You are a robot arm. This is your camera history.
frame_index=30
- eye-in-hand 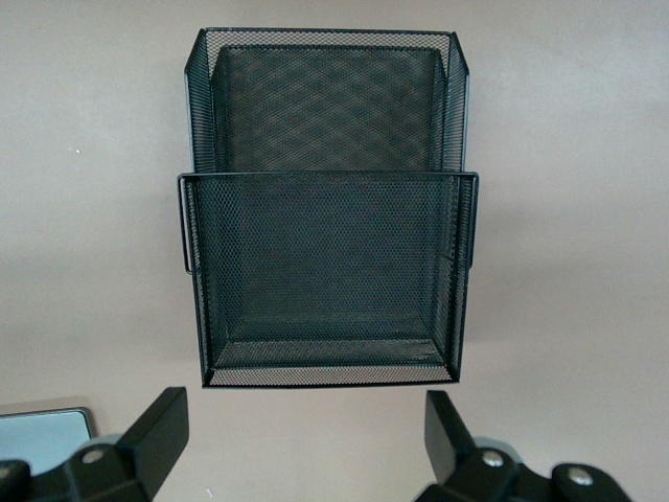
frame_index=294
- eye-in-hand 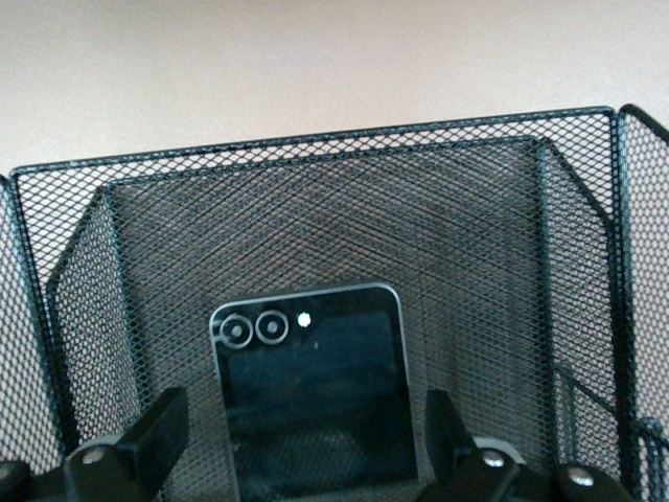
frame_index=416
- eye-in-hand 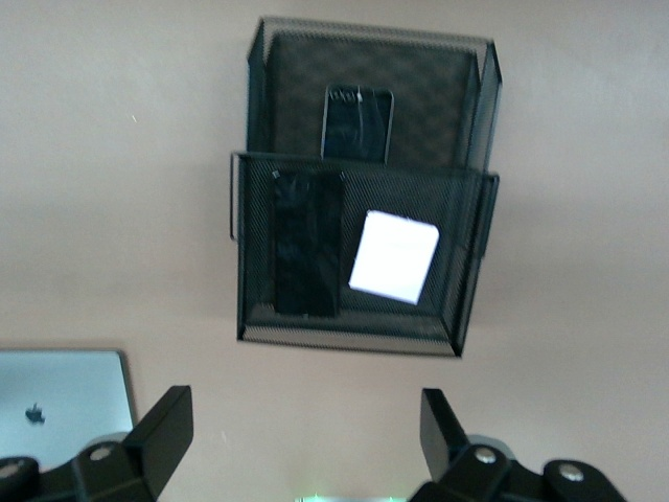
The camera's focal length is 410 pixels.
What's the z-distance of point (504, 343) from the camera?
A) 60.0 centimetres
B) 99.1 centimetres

A

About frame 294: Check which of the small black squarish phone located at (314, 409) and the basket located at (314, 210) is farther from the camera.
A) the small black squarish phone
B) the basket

B

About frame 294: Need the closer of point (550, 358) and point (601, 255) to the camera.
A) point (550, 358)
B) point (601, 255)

B

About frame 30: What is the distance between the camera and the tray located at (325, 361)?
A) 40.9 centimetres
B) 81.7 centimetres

A

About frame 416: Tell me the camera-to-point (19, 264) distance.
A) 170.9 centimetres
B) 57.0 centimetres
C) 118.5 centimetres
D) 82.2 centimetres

B

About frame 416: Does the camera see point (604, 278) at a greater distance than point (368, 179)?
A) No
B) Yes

B

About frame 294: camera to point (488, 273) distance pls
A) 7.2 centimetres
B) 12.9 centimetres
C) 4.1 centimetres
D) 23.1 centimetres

D

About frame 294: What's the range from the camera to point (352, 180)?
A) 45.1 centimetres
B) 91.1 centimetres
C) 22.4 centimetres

C

